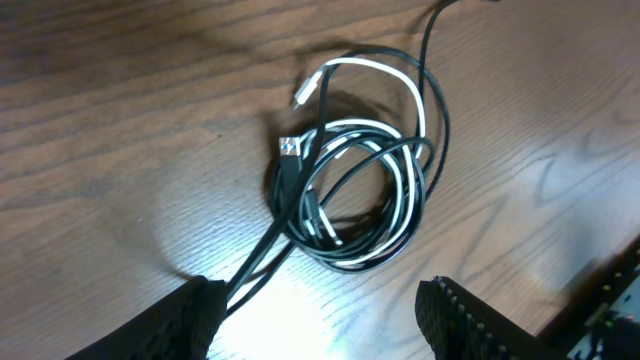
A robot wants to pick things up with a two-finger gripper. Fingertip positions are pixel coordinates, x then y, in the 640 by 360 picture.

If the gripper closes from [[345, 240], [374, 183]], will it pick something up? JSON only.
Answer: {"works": false, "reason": "too_narrow"}

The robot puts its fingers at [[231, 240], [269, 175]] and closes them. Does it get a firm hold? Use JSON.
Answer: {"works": false, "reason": "finger_hits_object"}

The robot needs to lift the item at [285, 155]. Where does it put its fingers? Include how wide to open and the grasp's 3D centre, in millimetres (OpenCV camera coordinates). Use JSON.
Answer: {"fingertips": [[271, 130], [349, 186]], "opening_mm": 74, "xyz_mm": [-7, -14, 237]}

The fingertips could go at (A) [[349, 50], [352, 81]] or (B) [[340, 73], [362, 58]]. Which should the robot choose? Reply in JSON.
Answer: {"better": "A", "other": "finger_hits_object"}

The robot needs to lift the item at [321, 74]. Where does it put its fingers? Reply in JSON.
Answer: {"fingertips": [[367, 88], [373, 52]]}

